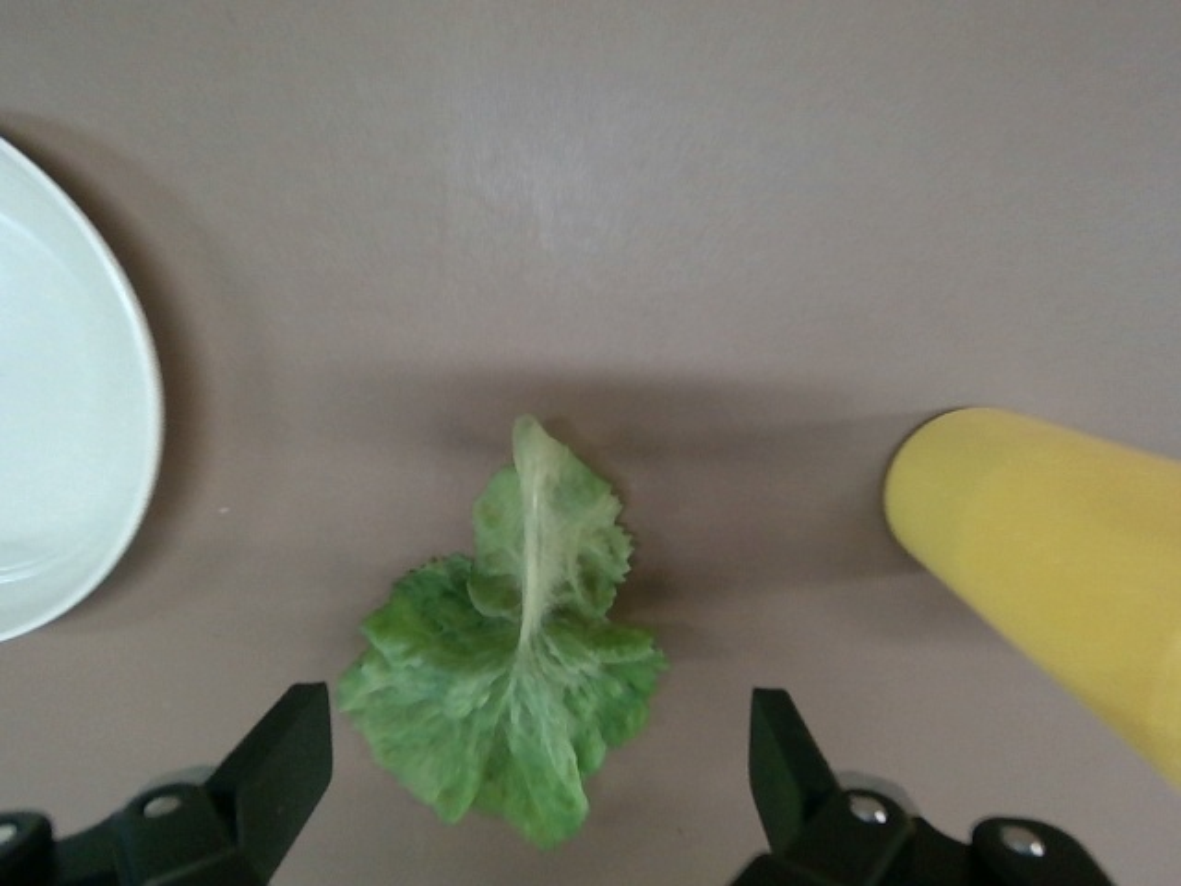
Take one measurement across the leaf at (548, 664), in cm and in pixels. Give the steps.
Real size ≈ 10.9 cm
Edge pixels: (421, 567), (636, 731)
Size in the image = √((636 - 421)² + (731 - 567)²) = 270 px
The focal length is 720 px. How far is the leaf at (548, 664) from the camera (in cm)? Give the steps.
Depth = focal length × real size / size in the image = 720 × 10.9 / 270 = 29.1 cm
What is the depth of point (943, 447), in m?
0.242
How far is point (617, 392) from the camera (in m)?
0.264
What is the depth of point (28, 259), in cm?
25.1
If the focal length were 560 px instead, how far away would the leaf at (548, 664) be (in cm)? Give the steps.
Depth = focal length × real size / size in the image = 560 × 10.9 / 270 = 22.6 cm
